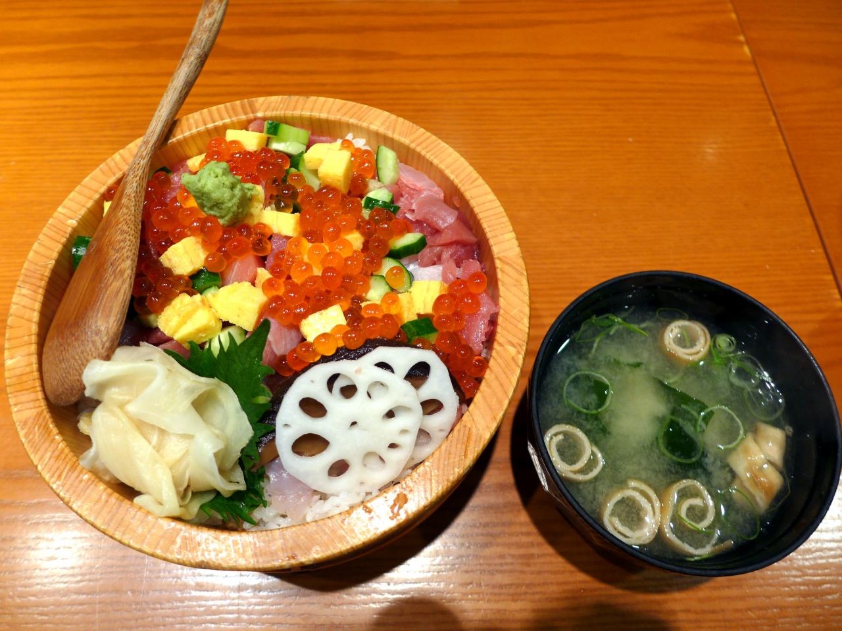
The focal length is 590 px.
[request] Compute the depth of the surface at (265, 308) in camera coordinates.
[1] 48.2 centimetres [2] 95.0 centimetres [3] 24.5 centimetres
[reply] 3
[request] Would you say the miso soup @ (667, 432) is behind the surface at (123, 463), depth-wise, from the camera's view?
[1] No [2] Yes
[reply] 2
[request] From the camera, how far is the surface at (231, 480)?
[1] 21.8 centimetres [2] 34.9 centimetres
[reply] 1
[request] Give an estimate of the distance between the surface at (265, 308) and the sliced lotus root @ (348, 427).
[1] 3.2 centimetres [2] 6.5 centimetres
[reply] 2
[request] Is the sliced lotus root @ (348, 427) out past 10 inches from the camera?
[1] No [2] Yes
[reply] 1
